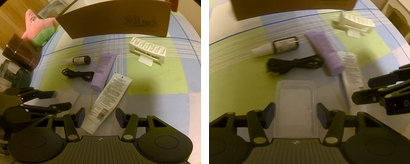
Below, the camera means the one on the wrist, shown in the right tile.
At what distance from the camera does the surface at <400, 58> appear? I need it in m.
About 0.280 meters.
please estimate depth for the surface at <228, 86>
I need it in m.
About 0.176 meters.
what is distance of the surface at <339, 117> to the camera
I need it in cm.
About 9.1 centimeters.
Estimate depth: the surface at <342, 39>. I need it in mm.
About 260 millimeters.
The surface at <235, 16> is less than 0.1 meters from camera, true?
No.
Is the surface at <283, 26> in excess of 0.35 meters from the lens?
No.
